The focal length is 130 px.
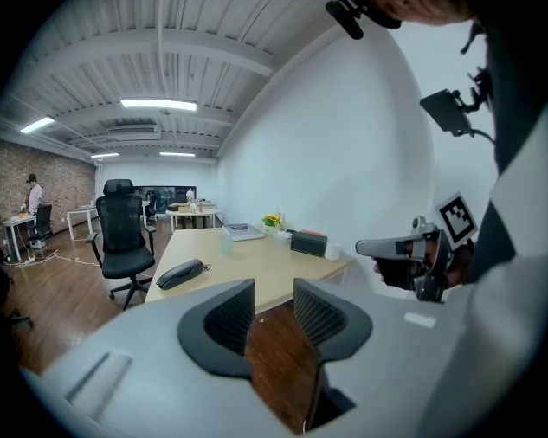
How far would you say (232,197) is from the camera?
2.941m

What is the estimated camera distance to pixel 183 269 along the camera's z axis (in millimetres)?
408

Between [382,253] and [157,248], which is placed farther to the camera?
[157,248]

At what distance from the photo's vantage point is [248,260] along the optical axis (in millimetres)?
645

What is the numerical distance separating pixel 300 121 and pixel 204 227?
2399 mm

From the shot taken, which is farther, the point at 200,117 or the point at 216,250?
the point at 200,117

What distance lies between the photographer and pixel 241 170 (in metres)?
2.351

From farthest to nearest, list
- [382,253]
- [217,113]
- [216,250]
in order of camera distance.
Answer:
[217,113] → [216,250] → [382,253]

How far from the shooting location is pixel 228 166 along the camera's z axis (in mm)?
3201

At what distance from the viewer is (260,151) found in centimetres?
172.0

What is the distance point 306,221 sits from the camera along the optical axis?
1.084 metres

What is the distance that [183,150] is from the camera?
410.3cm

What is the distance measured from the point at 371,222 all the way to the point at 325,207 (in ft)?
1.114

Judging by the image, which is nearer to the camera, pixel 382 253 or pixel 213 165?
pixel 382 253

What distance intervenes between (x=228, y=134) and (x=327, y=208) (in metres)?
3.543

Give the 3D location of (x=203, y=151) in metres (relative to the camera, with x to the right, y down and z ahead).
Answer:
(-2.918, -2.763, 4.647)

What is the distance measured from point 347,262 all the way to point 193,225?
7.394 feet

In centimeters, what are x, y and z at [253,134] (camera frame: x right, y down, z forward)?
(-34.0, -138.1, 190.3)

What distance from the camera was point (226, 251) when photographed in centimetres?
69.7

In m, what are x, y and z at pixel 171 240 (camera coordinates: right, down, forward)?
(-0.720, 0.150, 0.780)

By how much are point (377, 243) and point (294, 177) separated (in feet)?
3.550

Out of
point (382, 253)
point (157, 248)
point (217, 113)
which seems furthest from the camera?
point (217, 113)

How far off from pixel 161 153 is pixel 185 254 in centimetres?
467.1
